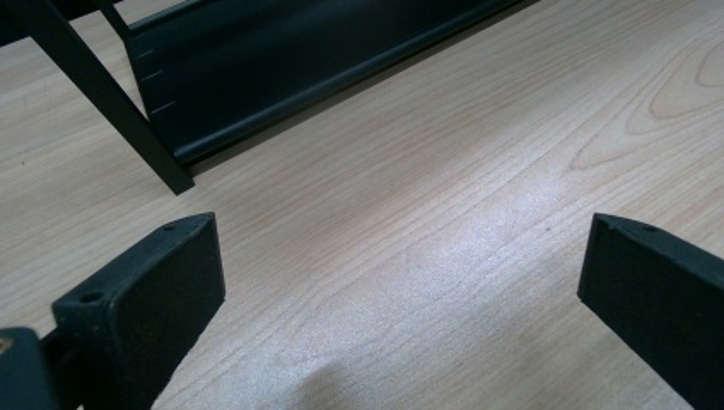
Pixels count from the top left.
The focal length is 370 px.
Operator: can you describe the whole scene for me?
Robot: the camera looks down at a pale surface with a wood-grain pattern and a soft patch of reflected light. a black object with a long flat panel and a thin slanted bar sits toward the top left. two dark gripper fingers come in from the left and right edges, with nothing held between them.
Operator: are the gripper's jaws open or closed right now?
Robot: they're open, with a wide gap between them.
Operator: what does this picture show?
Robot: it shows a gripper's two dark jaws over a light wood-grain surface, with part of a black rack-like object at the top left.
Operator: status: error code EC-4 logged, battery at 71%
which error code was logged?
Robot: the error code logged was EC-4.
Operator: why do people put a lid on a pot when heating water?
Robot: the lid traps heat, so the water boils sooner.
Operator: Depth ordering question: the spot at pixel (x=523, y=210) in front of the spot at pixel (x=142, y=187) relative to the camera?
Robot: Yep
